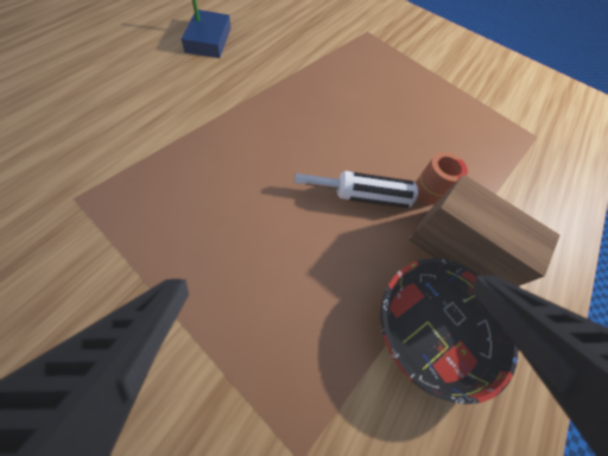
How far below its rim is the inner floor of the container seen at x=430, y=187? 0.030 metres
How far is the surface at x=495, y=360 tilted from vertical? 24 degrees
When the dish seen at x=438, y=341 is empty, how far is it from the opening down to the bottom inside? 0.022 metres
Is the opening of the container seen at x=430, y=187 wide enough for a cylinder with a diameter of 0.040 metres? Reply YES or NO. NO
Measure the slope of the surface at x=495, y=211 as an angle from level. 0 degrees
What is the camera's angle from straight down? 28 degrees
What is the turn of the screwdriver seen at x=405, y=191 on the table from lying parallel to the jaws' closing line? 6 degrees
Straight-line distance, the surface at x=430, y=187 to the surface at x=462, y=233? 0.060 metres
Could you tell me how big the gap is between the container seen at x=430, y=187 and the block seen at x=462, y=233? 0.005 metres
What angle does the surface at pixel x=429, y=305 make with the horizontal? 0 degrees
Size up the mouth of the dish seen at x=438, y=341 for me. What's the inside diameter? 0.088 metres
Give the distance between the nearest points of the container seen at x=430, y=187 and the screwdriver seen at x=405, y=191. 0.007 metres
